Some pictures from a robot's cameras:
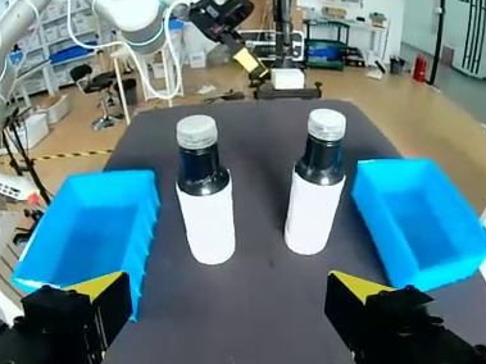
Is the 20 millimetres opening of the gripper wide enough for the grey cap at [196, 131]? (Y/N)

N

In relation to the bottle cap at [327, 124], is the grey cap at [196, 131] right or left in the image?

Left

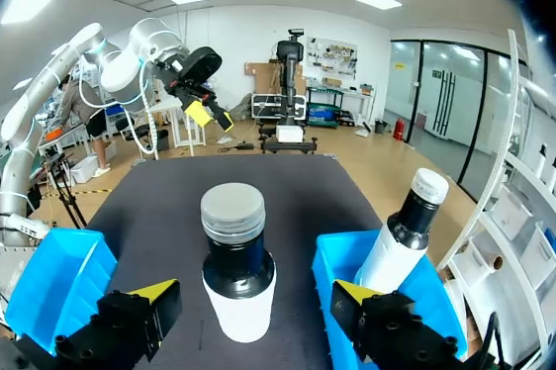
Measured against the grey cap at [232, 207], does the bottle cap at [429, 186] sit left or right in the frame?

Right

